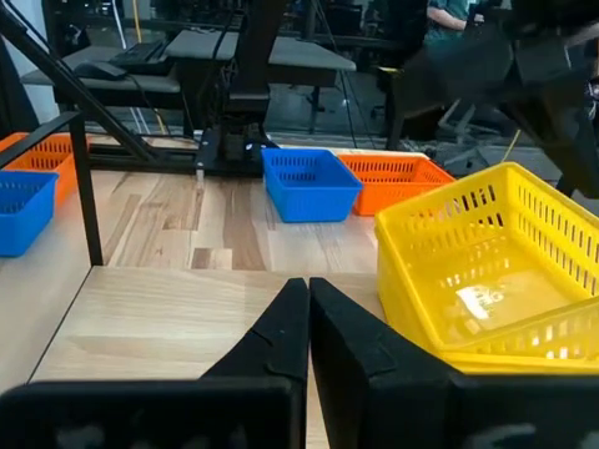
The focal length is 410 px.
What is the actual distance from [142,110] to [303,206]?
2.166ft

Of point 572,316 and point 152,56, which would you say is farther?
point 152,56

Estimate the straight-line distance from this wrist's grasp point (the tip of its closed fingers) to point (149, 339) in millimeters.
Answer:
208

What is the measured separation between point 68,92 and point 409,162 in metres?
0.544

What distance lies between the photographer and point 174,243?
46.8 centimetres

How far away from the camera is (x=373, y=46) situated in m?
3.341

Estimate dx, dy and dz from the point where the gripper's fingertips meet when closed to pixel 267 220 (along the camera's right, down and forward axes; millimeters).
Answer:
(-47, -25, 439)

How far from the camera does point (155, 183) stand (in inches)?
23.95

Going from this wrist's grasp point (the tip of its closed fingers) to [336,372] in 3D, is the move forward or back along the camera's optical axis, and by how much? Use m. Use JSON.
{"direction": "back", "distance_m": 0.033}

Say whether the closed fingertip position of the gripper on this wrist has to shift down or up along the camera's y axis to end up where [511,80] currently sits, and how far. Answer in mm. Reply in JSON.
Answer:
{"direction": "up", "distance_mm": 99}

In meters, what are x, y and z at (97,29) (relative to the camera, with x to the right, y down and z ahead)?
(-1.622, -1.570, 3.144)

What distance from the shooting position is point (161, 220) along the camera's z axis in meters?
0.515

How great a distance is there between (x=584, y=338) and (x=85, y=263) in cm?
43.2

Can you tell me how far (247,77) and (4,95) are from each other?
361 mm

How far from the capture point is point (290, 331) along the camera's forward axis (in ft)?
0.241

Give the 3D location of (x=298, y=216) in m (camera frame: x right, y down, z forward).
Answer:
(-0.002, -0.011, 0.543)

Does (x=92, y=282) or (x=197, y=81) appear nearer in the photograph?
(x=92, y=282)

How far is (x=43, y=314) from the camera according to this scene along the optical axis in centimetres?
34.2

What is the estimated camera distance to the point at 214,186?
0.624 meters

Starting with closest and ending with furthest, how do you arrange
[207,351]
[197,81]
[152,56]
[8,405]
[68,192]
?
1. [8,405]
2. [207,351]
3. [68,192]
4. [197,81]
5. [152,56]

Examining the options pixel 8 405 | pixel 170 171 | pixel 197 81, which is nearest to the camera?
pixel 8 405

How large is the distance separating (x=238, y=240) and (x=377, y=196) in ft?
0.686

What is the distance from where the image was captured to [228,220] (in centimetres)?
53.6

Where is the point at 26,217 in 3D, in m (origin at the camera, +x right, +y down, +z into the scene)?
(-0.285, -0.007, 0.404)

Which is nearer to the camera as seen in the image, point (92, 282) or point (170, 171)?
point (92, 282)

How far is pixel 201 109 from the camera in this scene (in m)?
1.017

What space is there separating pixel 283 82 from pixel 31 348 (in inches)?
36.18
